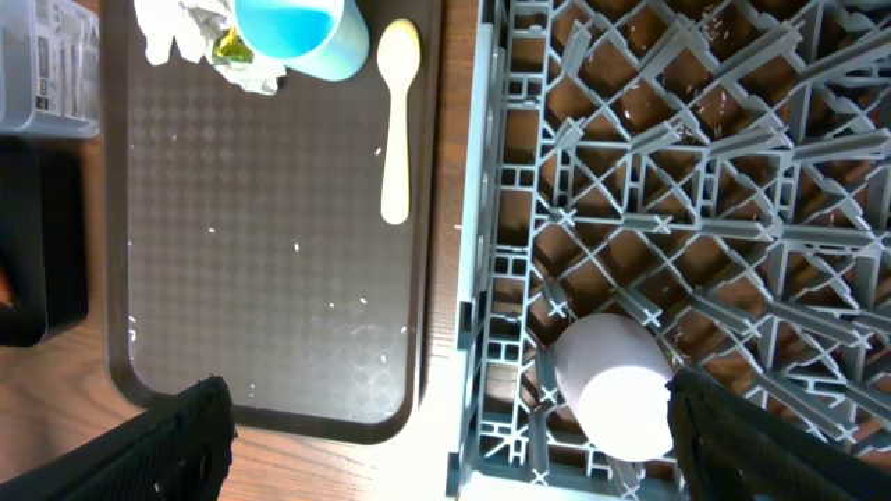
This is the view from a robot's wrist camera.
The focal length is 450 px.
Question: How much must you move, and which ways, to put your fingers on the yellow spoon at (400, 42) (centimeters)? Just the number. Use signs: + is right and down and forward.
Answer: -3.4, -7.1, 31.3

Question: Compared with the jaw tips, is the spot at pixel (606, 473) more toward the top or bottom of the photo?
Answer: bottom

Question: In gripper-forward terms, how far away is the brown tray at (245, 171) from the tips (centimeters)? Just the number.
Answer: 30.9

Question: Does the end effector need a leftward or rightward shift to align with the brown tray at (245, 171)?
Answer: left

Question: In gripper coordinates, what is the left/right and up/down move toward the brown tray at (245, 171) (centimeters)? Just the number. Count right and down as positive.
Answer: -17.1, 3.0

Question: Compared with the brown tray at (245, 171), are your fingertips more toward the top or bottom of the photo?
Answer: bottom

